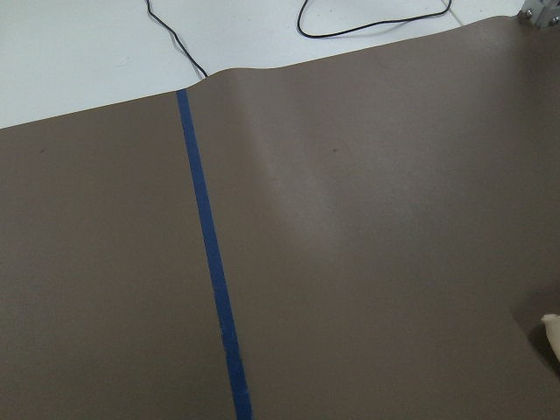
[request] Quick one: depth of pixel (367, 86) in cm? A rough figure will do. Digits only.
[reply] 39
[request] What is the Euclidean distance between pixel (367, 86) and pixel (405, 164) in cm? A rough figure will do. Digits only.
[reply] 10
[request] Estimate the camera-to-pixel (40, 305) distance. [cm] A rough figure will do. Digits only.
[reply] 29
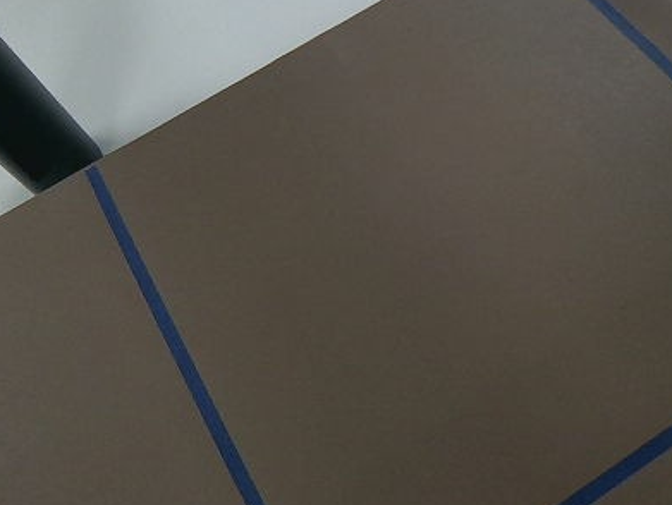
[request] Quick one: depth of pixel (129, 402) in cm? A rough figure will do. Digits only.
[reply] 54
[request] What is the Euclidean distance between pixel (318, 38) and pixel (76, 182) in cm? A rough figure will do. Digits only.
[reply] 22
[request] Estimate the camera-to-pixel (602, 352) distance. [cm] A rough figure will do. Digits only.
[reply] 49
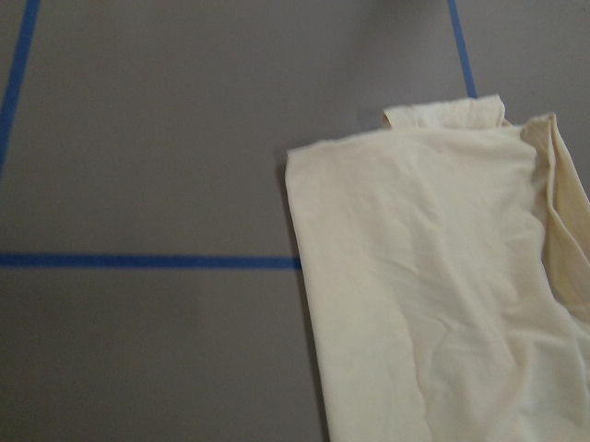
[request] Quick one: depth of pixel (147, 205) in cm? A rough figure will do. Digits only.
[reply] 32
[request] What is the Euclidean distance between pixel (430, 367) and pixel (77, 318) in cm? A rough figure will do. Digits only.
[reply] 25
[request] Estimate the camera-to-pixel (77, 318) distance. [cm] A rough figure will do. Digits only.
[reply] 28
